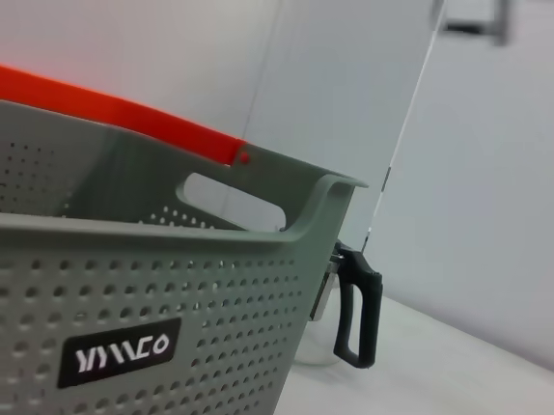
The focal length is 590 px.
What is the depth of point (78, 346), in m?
0.226
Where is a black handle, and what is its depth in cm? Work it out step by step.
Location: (354, 272)
Edges: (357, 367), (359, 252)
Size in the image = √((359 − 357)² + (367 − 252)²) = 115 px
True size ≈ 10.9 cm
Depth = focal length × true size ÷ size in the image = 590 × 10.9 ÷ 115 = 55.9 cm
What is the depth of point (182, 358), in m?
0.278
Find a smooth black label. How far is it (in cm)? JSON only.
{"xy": [97, 356], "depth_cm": 23.5}
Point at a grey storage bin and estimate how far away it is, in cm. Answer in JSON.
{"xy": [87, 270], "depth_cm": 21.8}
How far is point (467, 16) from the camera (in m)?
0.894
